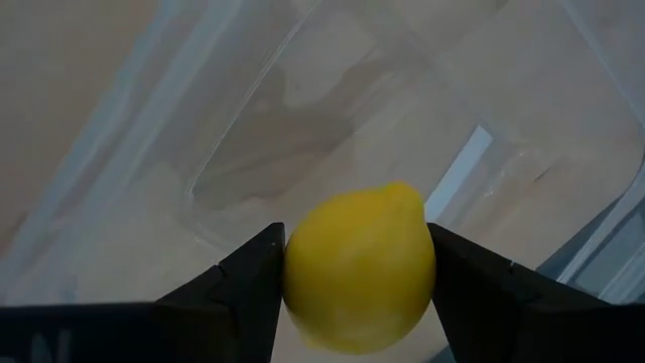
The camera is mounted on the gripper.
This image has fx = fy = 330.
Operator: Let me know the depth of the yellow fruit seen at (360, 267). Roughly is fine. Tell me briefly.
Robot: That's 8 cm.
